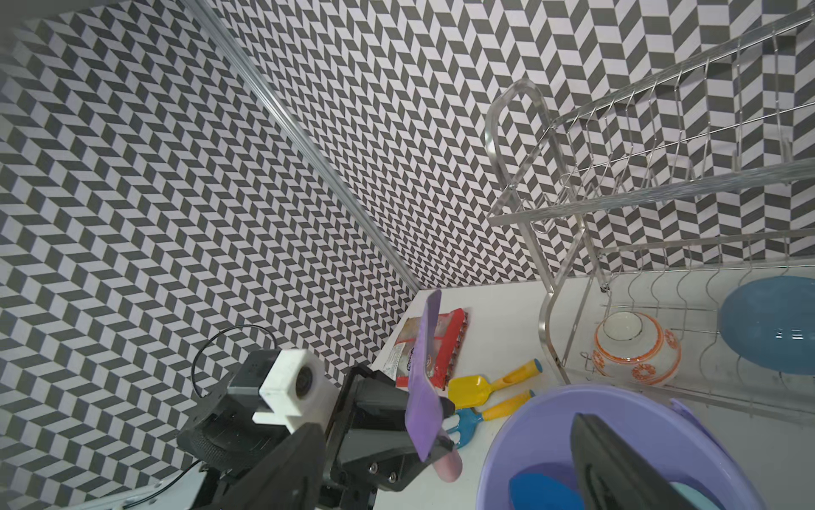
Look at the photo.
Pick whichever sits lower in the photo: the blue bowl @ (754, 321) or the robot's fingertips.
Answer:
In the photo, the robot's fingertips appear lower than the blue bowl @ (754, 321).
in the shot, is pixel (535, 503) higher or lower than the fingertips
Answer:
Pixel (535, 503) is lower in the shot.
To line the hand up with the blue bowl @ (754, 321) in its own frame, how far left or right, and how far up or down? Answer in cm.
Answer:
The gripper should go 36.4 cm to the right and 10.5 cm down.
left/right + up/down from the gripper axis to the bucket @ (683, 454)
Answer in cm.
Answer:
To center the bucket @ (683, 454) on the tool axis, the gripper moves 20.9 cm to the right and 14.7 cm down.
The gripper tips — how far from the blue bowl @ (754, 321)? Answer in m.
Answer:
The gap is 0.430 m.
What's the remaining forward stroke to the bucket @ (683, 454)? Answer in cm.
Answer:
I'd say 8.6 cm.
